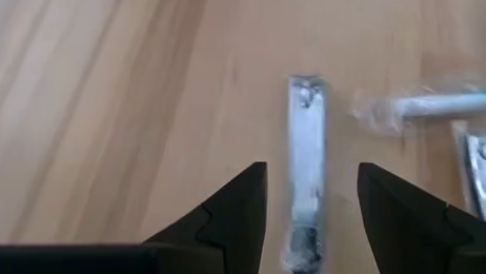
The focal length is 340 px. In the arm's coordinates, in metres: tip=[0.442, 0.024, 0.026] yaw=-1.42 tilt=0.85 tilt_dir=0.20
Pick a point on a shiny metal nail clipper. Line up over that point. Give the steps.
Shiny metal nail clipper: pixel (303, 256)
Going straight down, the gripper lands at: (313, 202)
Offset right in the image ~ -0.005 m
Offset up in the image ~ -0.019 m
Image right, in the arm's axes = (cos(yaw), sin(yaw)) = (cos(-1.42), sin(-1.42)) = (0.150, -0.989)
Image up, in the arm's axes = (-sin(yaw), cos(yaw)) = (0.989, 0.150)
Move = offset right * image right + offset up * image up = -0.005 * (0.150, -0.989) + (-0.019) * (0.989, 0.150) = (-0.020, 0.002) m
New position = tip + move = (0.442, 0.024) + (-0.020, 0.002) = (0.422, 0.026) m
Length of the move = sqrt((-0.020)**2 + 0.002**2) = 0.02010 m
Lined up before moving (within 0.02 m)? 0.02010 >= 0.02, so no
